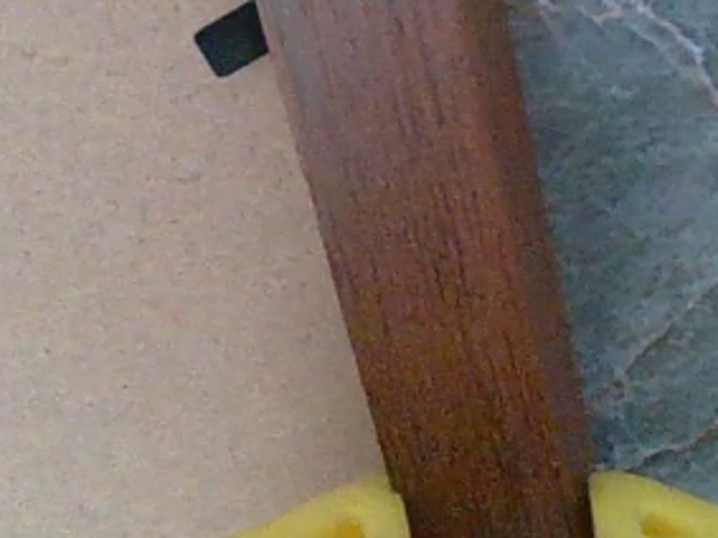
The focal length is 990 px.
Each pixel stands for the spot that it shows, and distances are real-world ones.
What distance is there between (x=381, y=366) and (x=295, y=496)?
0.114ft

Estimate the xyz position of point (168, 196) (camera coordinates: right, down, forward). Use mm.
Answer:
(-18, -7, 99)

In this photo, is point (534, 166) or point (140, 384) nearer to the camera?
point (534, 166)

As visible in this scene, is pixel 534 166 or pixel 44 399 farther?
pixel 44 399

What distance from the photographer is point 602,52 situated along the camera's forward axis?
0.081 m

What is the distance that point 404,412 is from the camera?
84 millimetres

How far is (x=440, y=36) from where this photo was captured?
6.9cm

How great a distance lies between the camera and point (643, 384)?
9.4 cm

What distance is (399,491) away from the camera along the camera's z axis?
0.287ft

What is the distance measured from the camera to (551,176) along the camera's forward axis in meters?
0.087

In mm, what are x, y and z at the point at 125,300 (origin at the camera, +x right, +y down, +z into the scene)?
(-23, 3, 106)

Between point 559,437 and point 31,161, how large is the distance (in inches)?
2.26

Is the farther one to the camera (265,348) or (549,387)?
(265,348)

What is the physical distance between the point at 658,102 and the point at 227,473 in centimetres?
6.2

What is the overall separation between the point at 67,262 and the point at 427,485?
1.76 inches

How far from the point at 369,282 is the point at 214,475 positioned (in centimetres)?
4.3

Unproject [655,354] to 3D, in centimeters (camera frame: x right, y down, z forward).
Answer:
(2.8, 0.8, 9.2)

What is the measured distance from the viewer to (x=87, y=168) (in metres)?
0.100

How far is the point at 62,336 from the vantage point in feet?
0.363

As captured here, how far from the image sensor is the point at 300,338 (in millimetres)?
102
